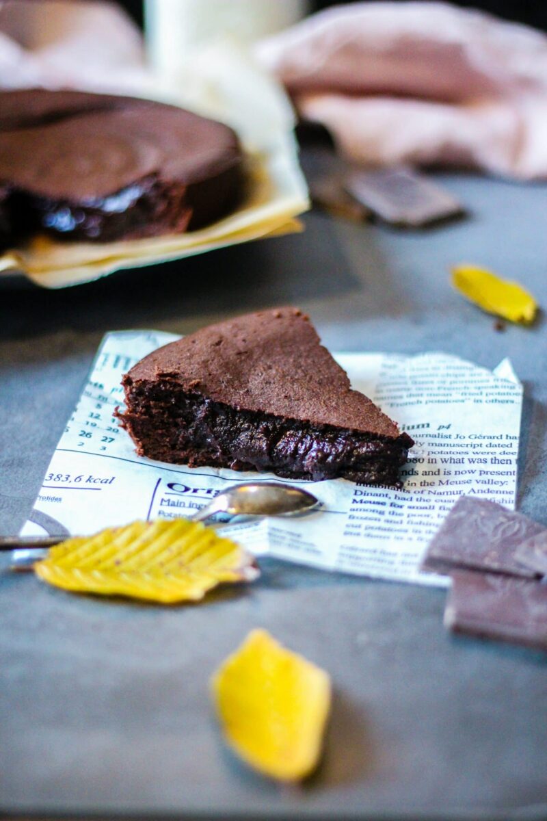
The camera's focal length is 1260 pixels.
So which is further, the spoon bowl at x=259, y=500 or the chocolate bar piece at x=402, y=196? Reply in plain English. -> The chocolate bar piece.
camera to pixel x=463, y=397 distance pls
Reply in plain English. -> Pixel x=463, y=397 sits about 472 mm away.
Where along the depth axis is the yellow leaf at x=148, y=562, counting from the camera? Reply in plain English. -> Estimated at 396 mm.
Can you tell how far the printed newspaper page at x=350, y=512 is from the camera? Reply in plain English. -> The printed newspaper page at x=350, y=512 sits about 422 mm away.
